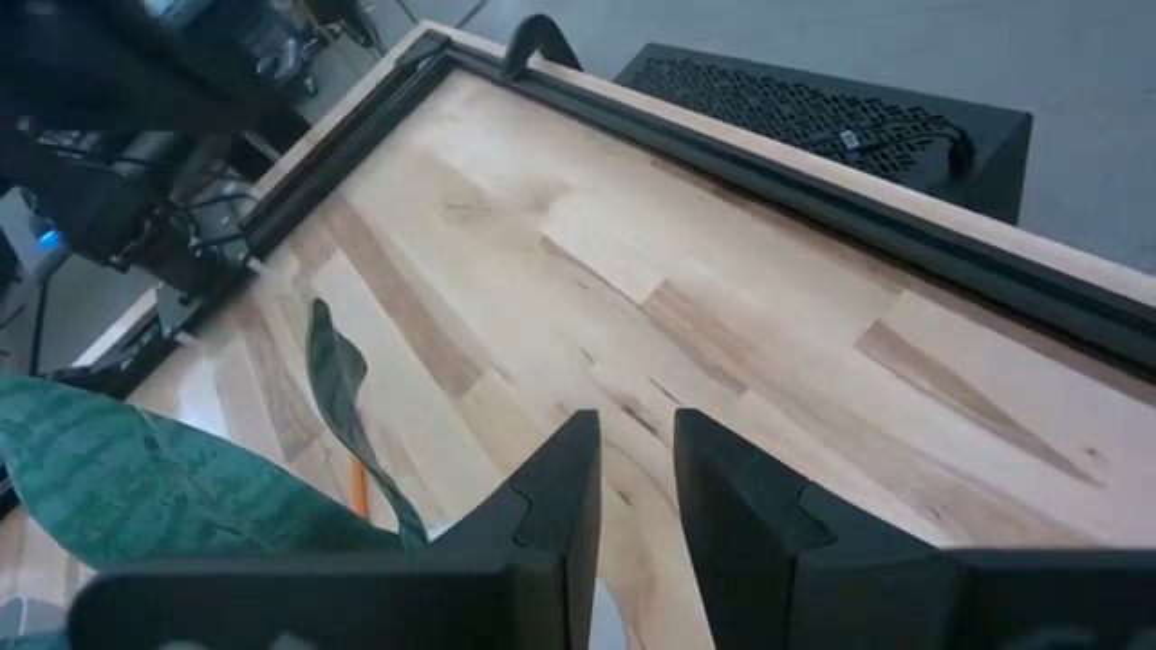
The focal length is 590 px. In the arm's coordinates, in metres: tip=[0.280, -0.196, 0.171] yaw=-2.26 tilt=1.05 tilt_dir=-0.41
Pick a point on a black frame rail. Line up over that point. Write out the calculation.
Black frame rail: pixel (1090, 316)
Spot straight below the gripper: (797, 607)
Offset right in the image ≈ 0.140 m
Offset up in the image ≈ 0.097 m
Image right, in the arm's axes = (cos(yaw), sin(yaw)) = (cos(-2.26), sin(-2.26)) = (-0.636, -0.772)
Image up, in the arm's axes = (-sin(yaw), cos(yaw)) = (0.772, -0.636)
Move = offset right * image right + offset up * image up = 0.140 * (-0.636, -0.772) + 0.097 * (0.772, -0.636) = (-0.014, -0.170) m
Target = tip + move = (0.280, -0.196) + (-0.014, -0.170) = (0.266, -0.366) m
Length of the move = sqrt((-0.014)^2 + (-0.170)^2) = 0.171 m
Lined up before moving (within 0.02 m)? 0.171 >= 0.02, so no
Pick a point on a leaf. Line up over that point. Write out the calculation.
Leaf: pixel (138, 488)
Spot straight below the gripper: (797, 607)
Offset right in the image ≈ -0.157 m
Offset up in the image ≈ 0.012 m
Image right, in the arm's axes = (cos(yaw), sin(yaw)) = (cos(-2.26), sin(-2.26)) = (-0.636, -0.772)
Image up, in the arm's axes = (-sin(yaw), cos(yaw)) = (0.772, -0.636)
Move = offset right * image right + offset up * image up = -0.157 * (-0.636, -0.772) + 0.012 * (0.772, -0.636) = (0.109, 0.114) m
Target = tip + move = (0.280, -0.196) + (0.109, 0.114) = (0.389, -0.082) m
Length of the move = sqrt(0.109^2 + 0.114^2) = 0.158 m
Lined up before moving (within 0.02 m)? 0.158 >= 0.02, so no
